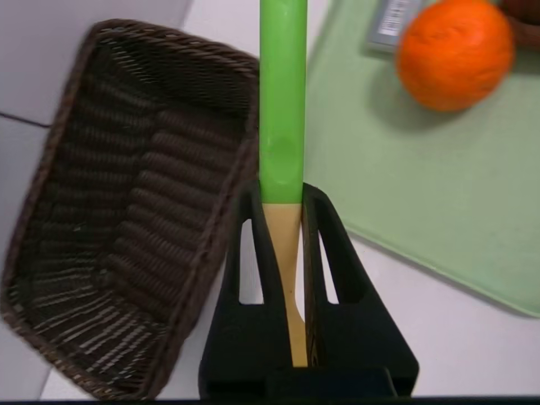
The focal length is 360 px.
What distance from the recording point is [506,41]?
9.27 inches

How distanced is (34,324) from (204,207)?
0.192 meters

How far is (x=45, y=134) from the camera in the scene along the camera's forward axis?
323 mm

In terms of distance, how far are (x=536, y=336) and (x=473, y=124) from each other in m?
0.165

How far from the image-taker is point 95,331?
34.6cm

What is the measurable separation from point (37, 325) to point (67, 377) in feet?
0.202

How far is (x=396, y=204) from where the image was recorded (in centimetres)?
31.0

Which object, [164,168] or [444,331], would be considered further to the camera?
[164,168]

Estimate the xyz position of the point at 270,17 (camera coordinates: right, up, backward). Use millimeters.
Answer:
(0, 52, -103)

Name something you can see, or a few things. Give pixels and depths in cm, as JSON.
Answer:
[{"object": "knife", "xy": [283, 96], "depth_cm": 10.7}]

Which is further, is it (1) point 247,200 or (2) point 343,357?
(1) point 247,200

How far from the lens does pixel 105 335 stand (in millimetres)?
344

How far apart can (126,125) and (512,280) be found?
371mm

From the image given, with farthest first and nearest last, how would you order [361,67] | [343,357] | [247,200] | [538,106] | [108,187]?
1. [108,187]
2. [361,67]
3. [538,106]
4. [247,200]
5. [343,357]

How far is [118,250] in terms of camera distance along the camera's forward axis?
1.336ft

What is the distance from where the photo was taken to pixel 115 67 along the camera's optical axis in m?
0.336

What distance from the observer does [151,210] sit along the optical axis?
393mm

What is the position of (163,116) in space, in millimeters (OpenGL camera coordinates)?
(-118, 94, -394)
